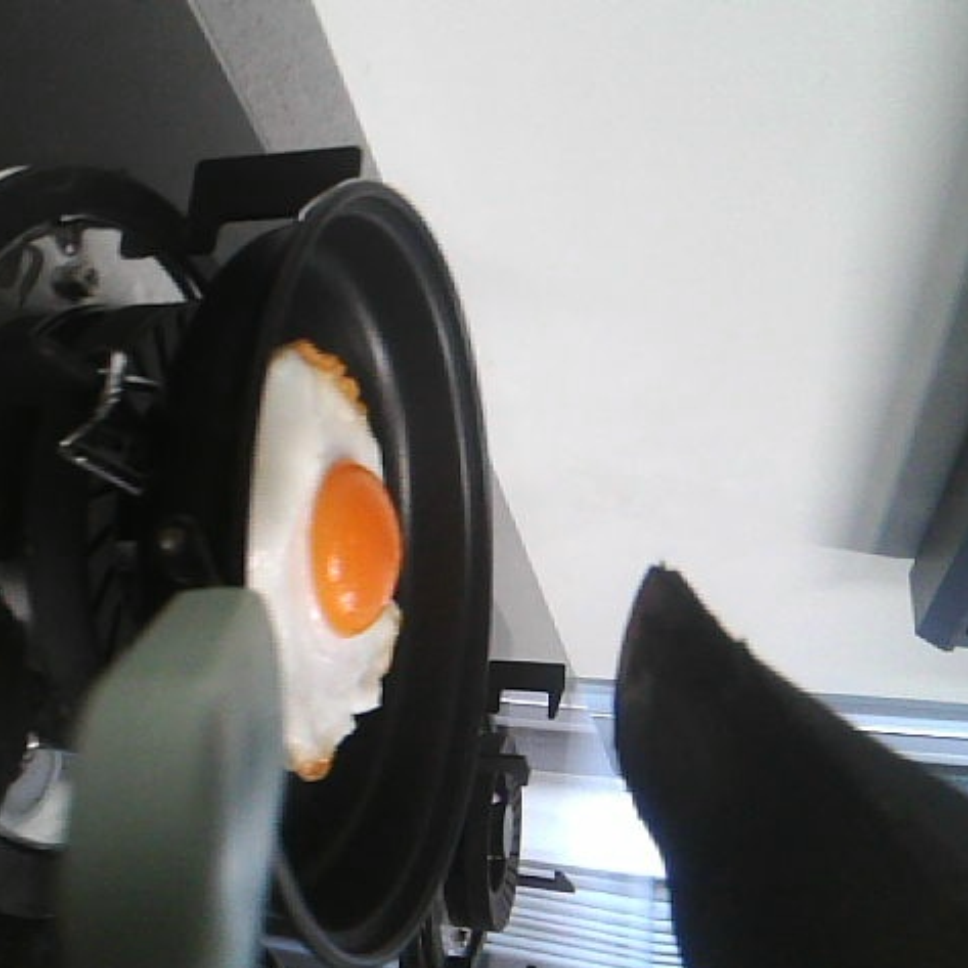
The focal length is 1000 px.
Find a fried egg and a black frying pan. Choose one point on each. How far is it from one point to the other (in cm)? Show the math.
Fried egg: at (324, 547), depth ≈ 22.2 cm
Black frying pan: at (353, 277), depth ≈ 25.2 cm
Difference in the image plane ≈ 6.5 cm
Depth difference = 25.2 - 22.2 = 3.0 cm
Straight-line distance = sqrt(difference in the image plane^2 + depth difference^2) = sqrt(6.5^2 + 3.0^2) = 7.2 cm
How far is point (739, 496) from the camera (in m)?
0.751
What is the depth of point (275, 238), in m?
0.183
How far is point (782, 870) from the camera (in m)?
0.077
